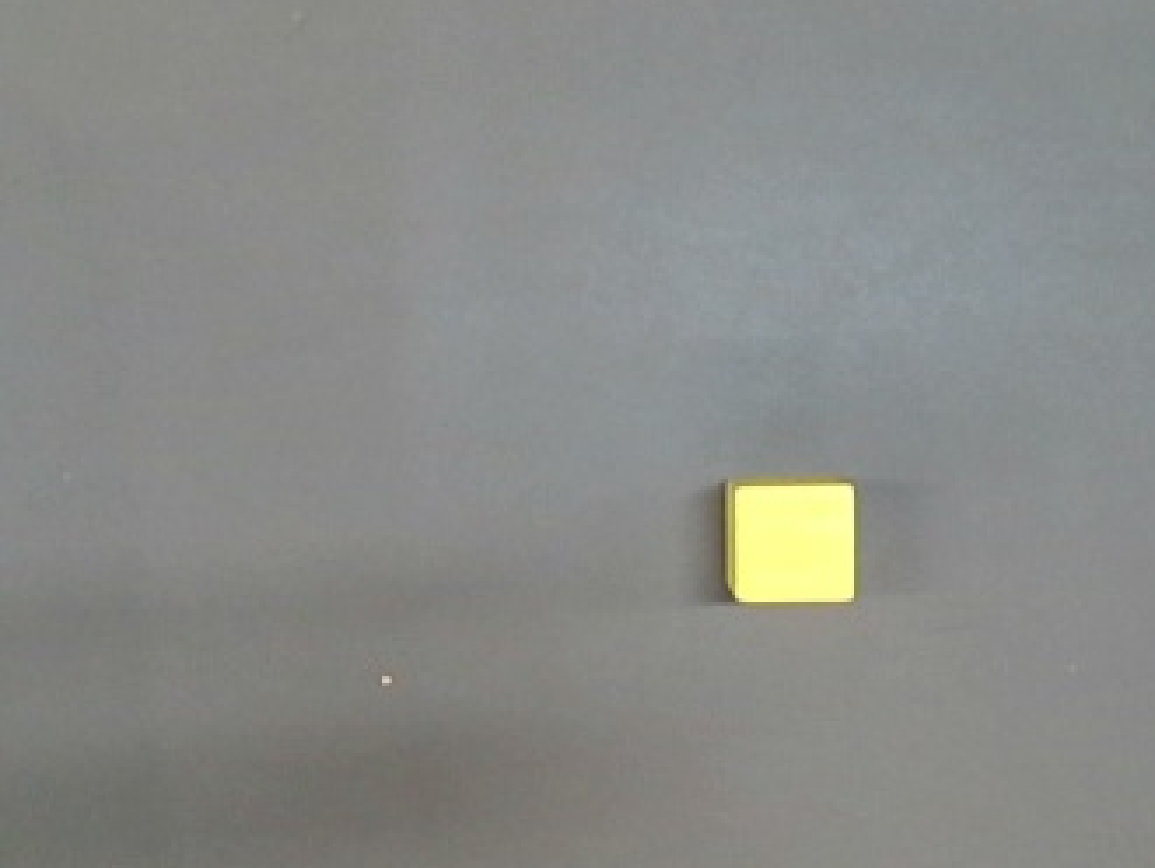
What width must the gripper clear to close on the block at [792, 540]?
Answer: 5 cm
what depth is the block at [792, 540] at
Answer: 56 cm
